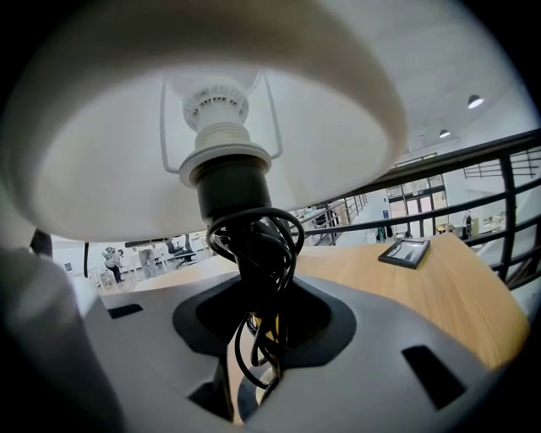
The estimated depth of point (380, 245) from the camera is 0.39 metres.
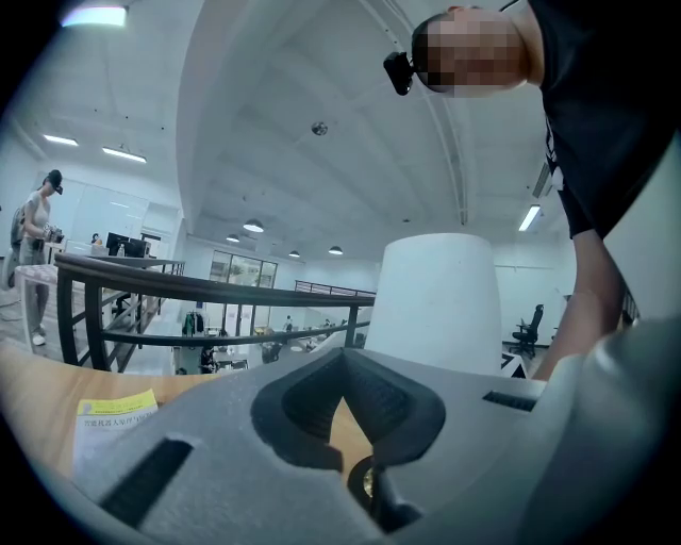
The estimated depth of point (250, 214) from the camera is 5.31 metres.
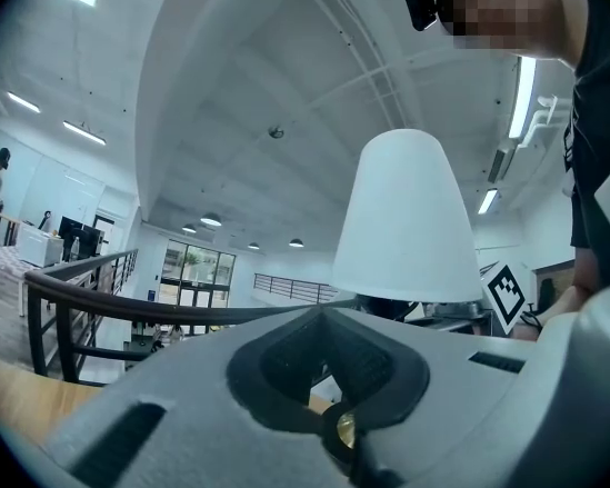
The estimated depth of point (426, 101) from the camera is 1.37 metres.
